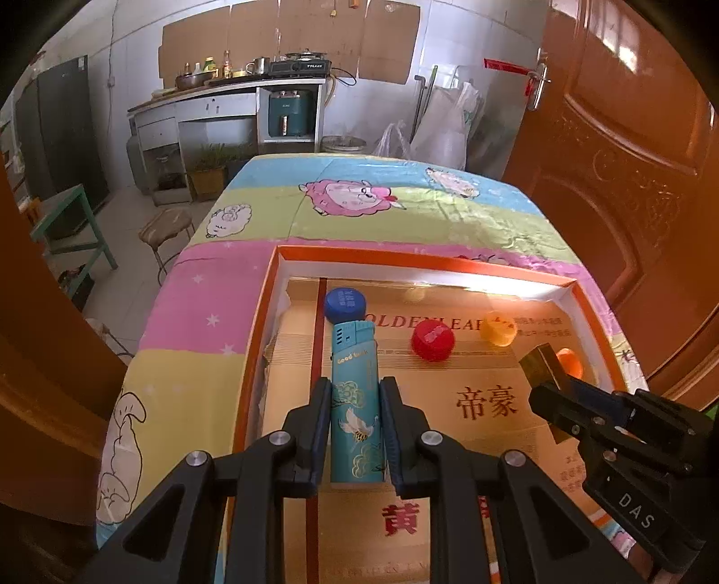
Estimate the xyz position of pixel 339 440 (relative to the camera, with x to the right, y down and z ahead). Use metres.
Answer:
(-0.007, 0.054, 0.108)

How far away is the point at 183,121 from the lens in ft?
3.371

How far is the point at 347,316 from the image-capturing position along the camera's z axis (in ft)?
0.625

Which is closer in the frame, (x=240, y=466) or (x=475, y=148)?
(x=240, y=466)

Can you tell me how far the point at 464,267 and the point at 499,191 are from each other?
333 mm

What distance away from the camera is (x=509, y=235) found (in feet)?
1.062

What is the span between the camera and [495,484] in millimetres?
62

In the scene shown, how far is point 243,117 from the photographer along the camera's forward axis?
1.263 m

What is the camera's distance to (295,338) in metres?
0.184

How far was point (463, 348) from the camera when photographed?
0.628 ft

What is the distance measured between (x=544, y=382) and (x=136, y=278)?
1.512 metres

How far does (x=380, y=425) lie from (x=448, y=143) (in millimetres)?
1353

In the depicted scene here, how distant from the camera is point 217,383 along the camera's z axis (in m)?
0.158

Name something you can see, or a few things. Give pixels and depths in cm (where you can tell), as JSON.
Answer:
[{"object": "teal lighter", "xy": [355, 395], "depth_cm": 11.8}, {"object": "brown wooden door", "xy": [629, 157]}, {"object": "orange cap", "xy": [570, 362], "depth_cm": 17.7}, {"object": "stool", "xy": [164, 229], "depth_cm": 85.3}, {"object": "kitchen counter", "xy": [234, 90]}, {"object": "blue cap", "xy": [345, 304], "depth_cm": 19.2}]

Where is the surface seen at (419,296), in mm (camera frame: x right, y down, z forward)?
(52, -14, 222)

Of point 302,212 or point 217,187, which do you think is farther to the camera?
point 217,187

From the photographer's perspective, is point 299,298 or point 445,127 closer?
point 299,298

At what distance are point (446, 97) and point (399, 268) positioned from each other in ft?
4.517
